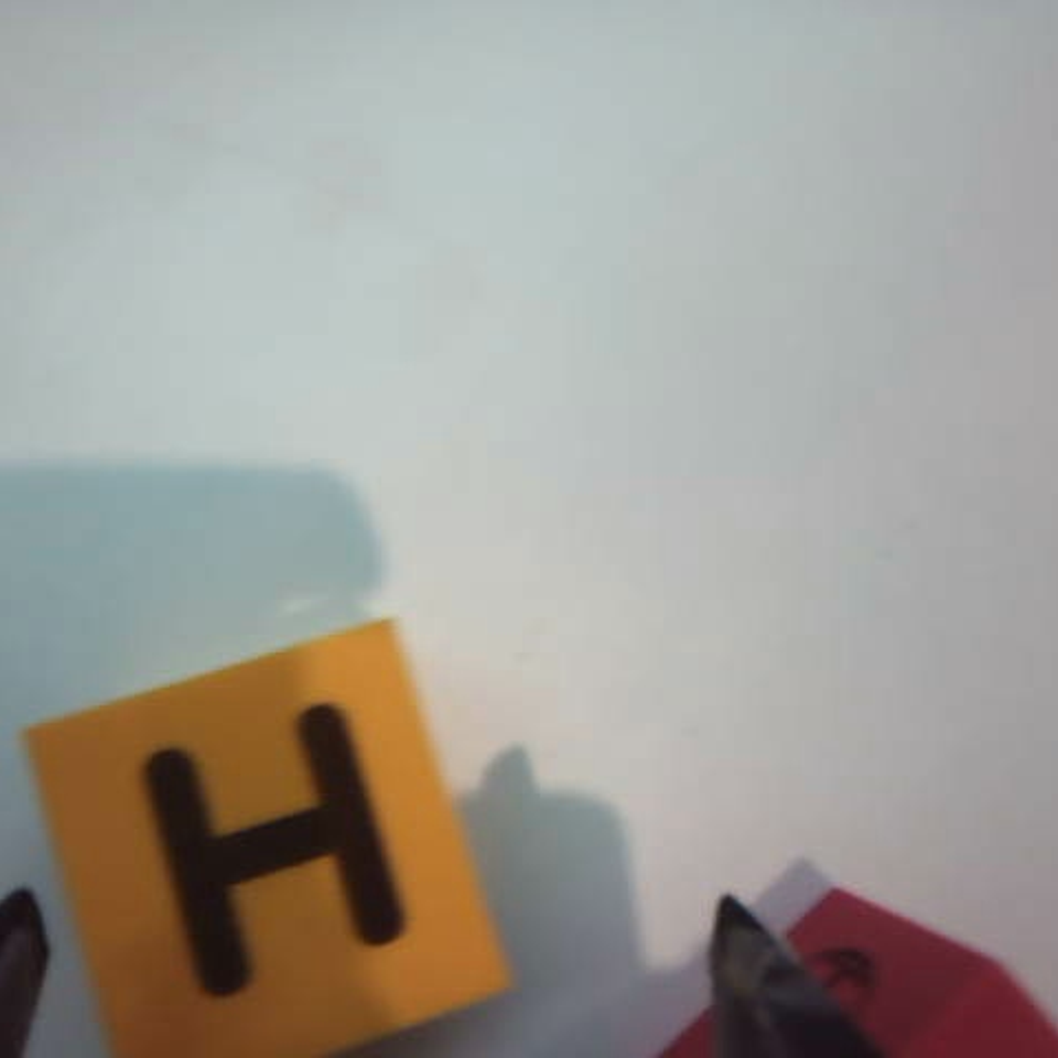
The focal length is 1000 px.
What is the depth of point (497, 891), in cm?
17.9
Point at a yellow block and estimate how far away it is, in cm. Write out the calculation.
Location: (316, 979)
Edge pixels: (77, 920), (450, 806)
Apparent span = √((450 - 77)² + (920 - 806)²) = 390 px
True span ≈ 4.8 cm
Distance = focal length · true span / apparent span = 1000 · 4.8 / 390 = 12.3 cm
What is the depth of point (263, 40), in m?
0.20
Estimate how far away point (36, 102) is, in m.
0.20
